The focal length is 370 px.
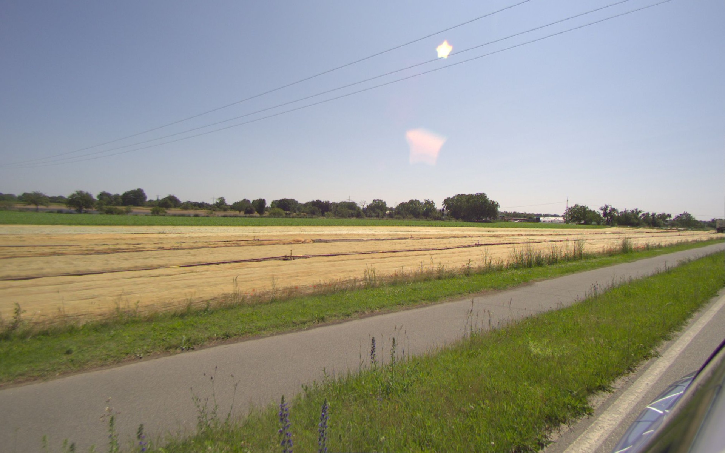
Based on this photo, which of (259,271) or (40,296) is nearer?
(40,296)

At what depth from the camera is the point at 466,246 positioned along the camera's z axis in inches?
1177

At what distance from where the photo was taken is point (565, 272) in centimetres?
1421

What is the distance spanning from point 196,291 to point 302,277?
3506mm

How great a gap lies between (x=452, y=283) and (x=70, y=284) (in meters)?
11.3

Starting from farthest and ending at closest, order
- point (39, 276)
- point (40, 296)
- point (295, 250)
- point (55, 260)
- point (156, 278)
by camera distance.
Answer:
point (295, 250), point (55, 260), point (39, 276), point (156, 278), point (40, 296)

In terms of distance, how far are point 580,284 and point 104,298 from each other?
43.9 feet

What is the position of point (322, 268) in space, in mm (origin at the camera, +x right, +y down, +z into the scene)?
(-1482, 1852, 15740)

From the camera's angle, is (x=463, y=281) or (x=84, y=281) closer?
(x=463, y=281)

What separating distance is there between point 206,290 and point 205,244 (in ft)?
69.1

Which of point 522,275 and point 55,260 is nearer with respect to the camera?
point 522,275

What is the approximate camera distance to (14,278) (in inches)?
529

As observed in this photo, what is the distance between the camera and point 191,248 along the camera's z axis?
84.6 ft

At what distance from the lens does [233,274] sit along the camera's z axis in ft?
45.4

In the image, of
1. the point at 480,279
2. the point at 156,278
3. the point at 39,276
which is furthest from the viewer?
the point at 39,276

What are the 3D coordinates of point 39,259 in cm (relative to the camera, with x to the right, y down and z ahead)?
(-1610, 181, 1895)

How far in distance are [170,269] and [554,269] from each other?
50.0 ft

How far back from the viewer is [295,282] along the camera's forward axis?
434 inches

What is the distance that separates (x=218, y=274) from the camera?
13631mm

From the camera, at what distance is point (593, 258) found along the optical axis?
19679 mm

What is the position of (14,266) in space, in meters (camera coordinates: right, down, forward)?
(-15.07, 1.87, 16.46)

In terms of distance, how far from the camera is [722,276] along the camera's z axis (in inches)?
373

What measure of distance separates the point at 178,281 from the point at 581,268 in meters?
15.2
